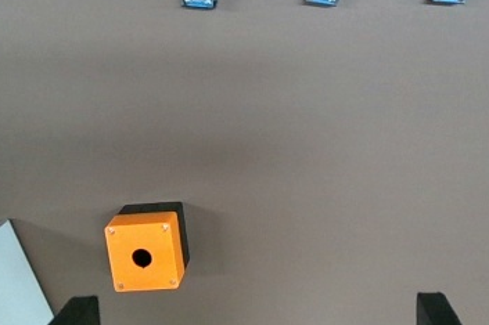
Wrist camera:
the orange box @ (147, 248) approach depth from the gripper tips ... 15.8 inches
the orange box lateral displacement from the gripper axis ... Left 5.7 inches
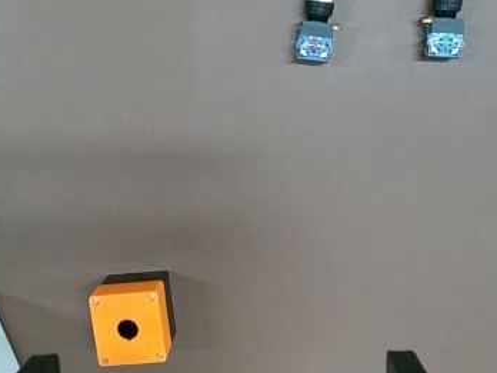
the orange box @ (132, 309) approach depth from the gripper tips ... 15.3 inches
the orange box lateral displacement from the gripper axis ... Left 4.6 inches
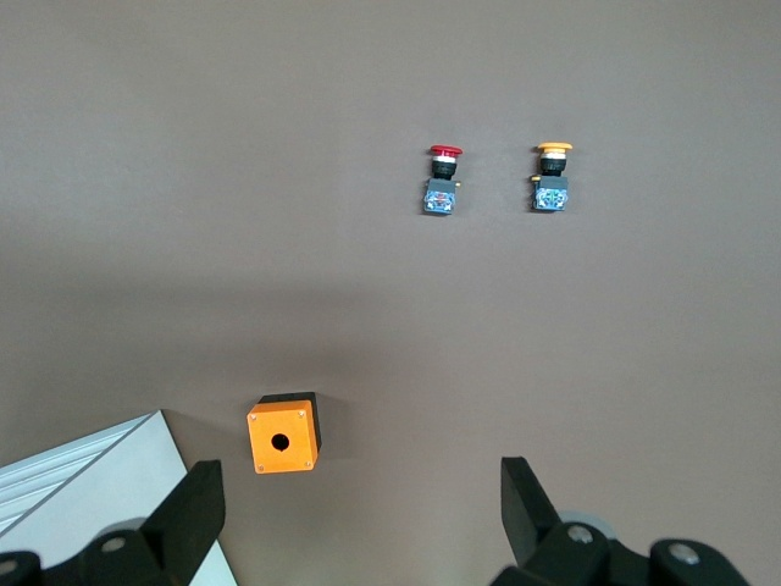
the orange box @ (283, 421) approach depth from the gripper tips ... 15.3 inches
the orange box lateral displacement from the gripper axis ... Left 4.6 inches
